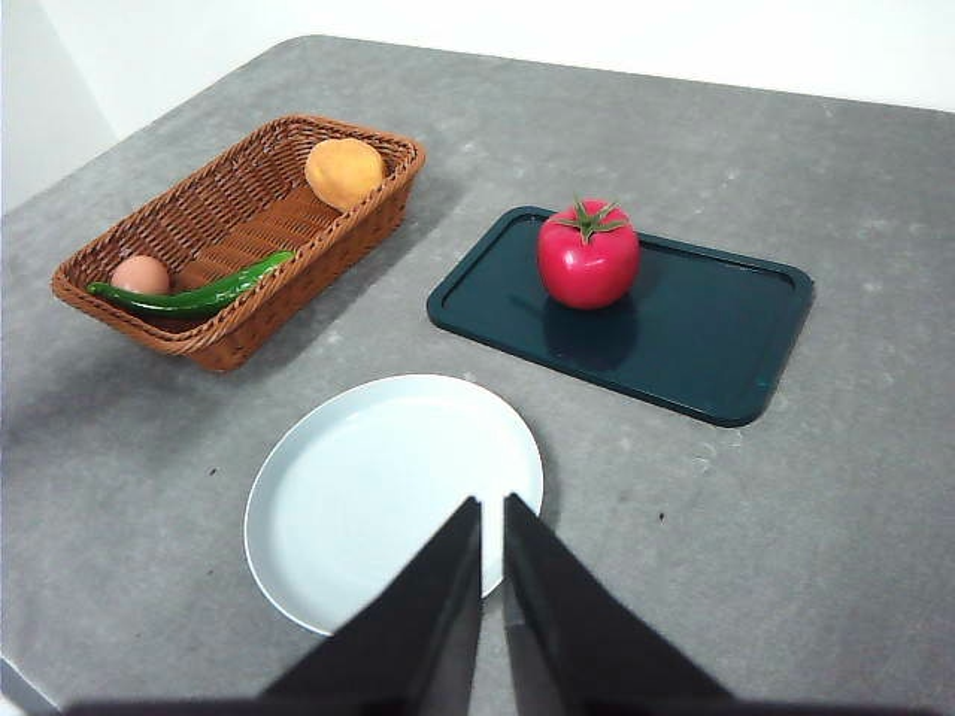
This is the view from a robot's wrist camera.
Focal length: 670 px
To slide the orange fruit seen at x=346, y=170 away from the green pepper seen at x=196, y=303, which way do I push it, right or left, from the camera's view? Right.
Stitching this image onto the right end of a panorama, would the green pepper seen at x=196, y=303 sit nearer the stitch line than the far edge? Yes.
